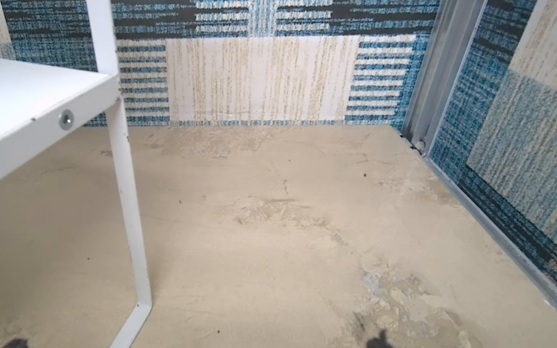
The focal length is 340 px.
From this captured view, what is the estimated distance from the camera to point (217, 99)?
0.48 metres

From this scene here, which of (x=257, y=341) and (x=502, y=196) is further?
(x=502, y=196)

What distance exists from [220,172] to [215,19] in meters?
0.19

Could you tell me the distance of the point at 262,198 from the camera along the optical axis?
35.0cm

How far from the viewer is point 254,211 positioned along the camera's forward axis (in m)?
0.33

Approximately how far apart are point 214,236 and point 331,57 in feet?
0.98

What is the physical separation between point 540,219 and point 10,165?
43.9 centimetres

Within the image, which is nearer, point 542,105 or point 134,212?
point 134,212

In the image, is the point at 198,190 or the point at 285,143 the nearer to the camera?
the point at 198,190

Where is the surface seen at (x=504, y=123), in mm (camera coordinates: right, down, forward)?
(228, -50, 424)

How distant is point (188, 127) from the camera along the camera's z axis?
0.46 metres

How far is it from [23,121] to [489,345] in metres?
0.29

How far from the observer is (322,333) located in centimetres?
24.2

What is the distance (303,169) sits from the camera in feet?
1.32

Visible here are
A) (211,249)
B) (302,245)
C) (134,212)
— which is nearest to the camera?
(134,212)

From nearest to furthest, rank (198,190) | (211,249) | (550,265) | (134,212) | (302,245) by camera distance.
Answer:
(134,212) → (211,249) → (302,245) → (198,190) → (550,265)

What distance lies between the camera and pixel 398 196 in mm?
380

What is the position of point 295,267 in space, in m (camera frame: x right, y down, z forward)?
(0.010, 0.070, 0.284)

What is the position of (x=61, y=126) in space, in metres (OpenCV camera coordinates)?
(-0.080, -0.016, 0.111)

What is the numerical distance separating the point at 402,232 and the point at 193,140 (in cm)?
25.0

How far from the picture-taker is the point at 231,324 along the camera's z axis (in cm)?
23.4

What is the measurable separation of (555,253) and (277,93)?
32.4 cm

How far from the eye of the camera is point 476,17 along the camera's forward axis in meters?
0.45
